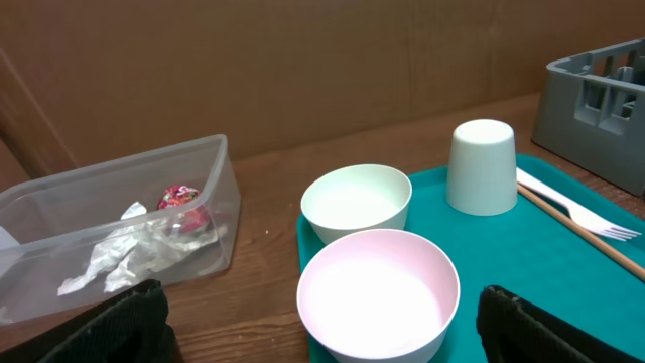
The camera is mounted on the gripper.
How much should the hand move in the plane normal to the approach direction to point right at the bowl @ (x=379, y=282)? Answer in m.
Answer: 0.049m right and 0.131m down.
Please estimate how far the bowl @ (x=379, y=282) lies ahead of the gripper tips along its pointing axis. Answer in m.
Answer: 0.147m.
